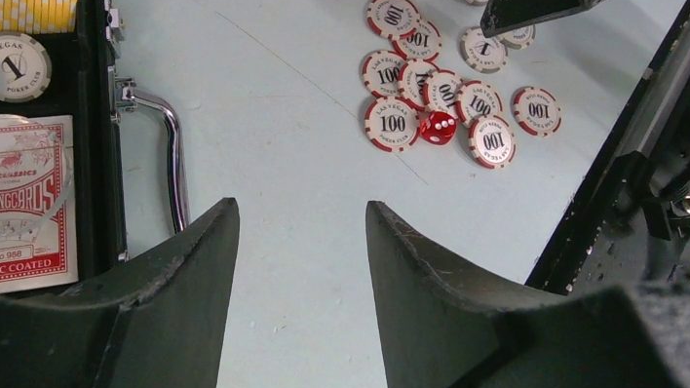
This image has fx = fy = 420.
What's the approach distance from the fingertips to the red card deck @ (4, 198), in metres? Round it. 0.04
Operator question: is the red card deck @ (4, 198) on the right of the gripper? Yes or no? no
